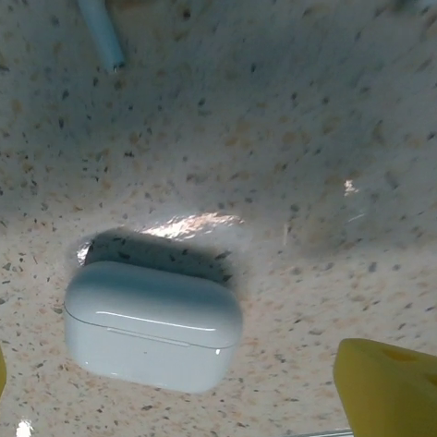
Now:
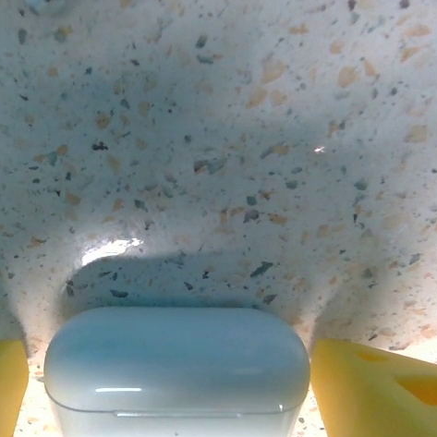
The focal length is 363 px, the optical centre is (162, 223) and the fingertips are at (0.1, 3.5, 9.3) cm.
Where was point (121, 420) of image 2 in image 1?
[110, 333]
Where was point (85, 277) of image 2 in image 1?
[103, 239]
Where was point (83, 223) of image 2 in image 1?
[109, 201]
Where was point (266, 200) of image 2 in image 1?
[231, 207]
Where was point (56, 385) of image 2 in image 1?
[72, 305]
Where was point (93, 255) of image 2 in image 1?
[111, 224]
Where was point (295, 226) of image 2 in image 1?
[248, 229]
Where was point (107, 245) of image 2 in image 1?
[122, 219]
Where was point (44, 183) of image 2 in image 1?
[90, 171]
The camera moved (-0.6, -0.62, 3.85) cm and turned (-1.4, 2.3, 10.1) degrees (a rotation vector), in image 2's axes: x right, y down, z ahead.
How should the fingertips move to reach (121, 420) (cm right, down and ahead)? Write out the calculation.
Match in image 1: (110, 333)
Lens distortion: small
With the camera's turn undone = (110, 333) rotated by (1.4, -2.3, -10.1) degrees = (115, 333)
Shift in y = 333 - 420 = -87 px
Pixels from centre = 333 - 223 = 110 px
Depth = (focal length × move down - pixels from centre × move ahead) / shift = (363 × (-0.62) - 110 × 3.85) / (-87) = (-225.06 - 423.5) / (-87) = -648.56 / (-87) = 7.5 cm
Right of the camera = (x - centre x) × depth / focal length = (121 - 162) × 7.5 / 363 = -0.8 cm
Down from the camera = (y - centre y) × depth / focal length = (420 - 223) × 7.5 / 363 = 4.1 cm
Offset = (right, down, depth) - fingertips = (-0.8, 4.1, 7.5) - (0.1, 3.5, 9.3) = (-0.9, 0.6, -1.8) cm
Between the fingers? yes
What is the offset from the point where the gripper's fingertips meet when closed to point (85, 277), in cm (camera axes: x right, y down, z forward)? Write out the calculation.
Match in image 1: (103, 239)
Lens distortion: small
With the camera's turn undone = (103, 239) rotated by (1.4, -2.3, -10.1) degrees = (91, 242)
Shift in y = 242 - 277 = -35 px
Pixels from centre = 242 - 223 = 19 px
Depth = (focal length × move down - pixels from centre × move ahead) / shift = (363 × (-0.62) - 19 × 3.85) / (-35) = (-225.06 - 73.15) / (-35) = -298.21 / (-35) = 8.5 cm
Right of the camera = (x - centre x) × depth / focal length = (85 - 162) × 8.5 / 363 = -1.8 cm
Down from the camera = (y - centre y) × depth / focal length = (277 - 223) × 8.5 / 363 = 1.3 cm
Offset = (right, down, depth) - fingertips = (-1.8, 1.3, 8.5) - (0.1, 3.5, 9.3) = (-1.9, -2.2, -0.8) cm
Between the fingers? no
